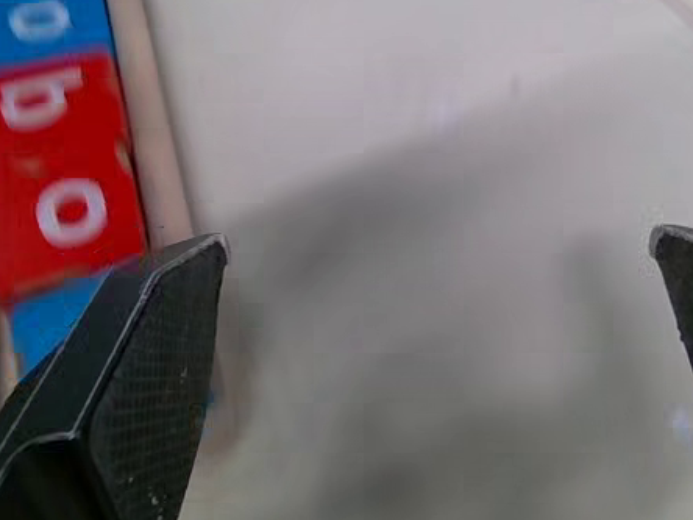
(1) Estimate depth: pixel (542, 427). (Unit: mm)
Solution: 116
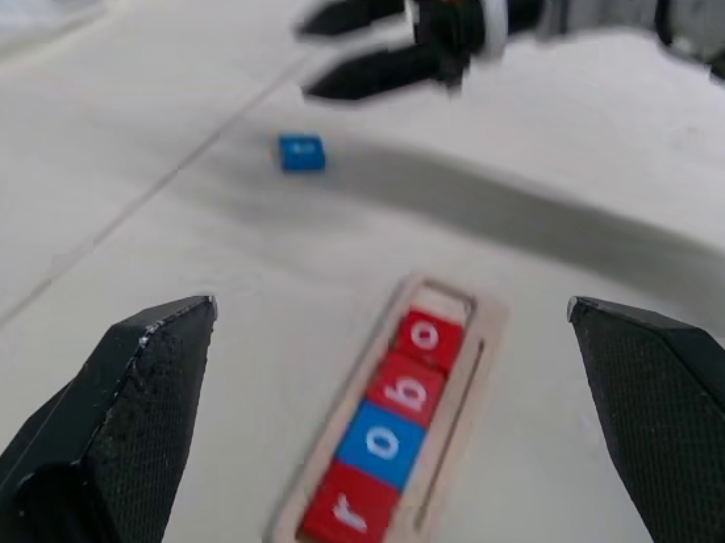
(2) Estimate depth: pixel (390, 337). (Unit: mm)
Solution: 262
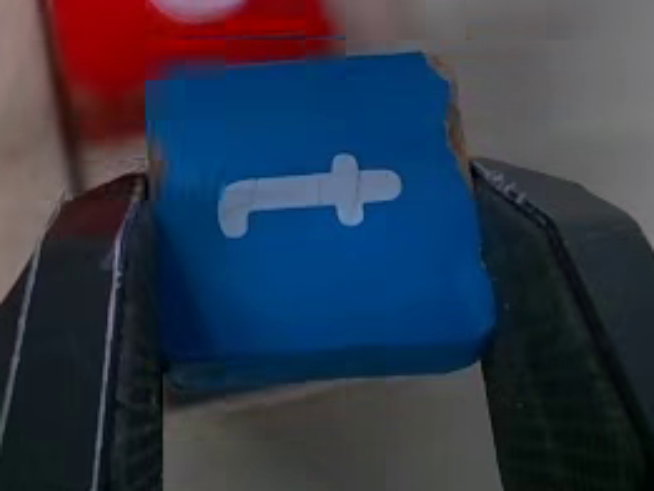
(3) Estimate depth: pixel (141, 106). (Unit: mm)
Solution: 107
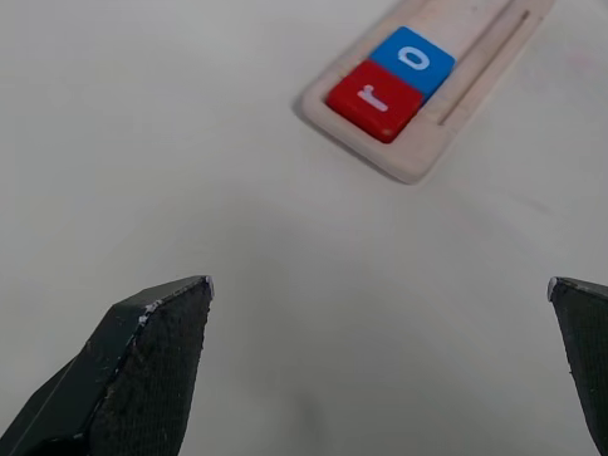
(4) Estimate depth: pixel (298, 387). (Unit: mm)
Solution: 138
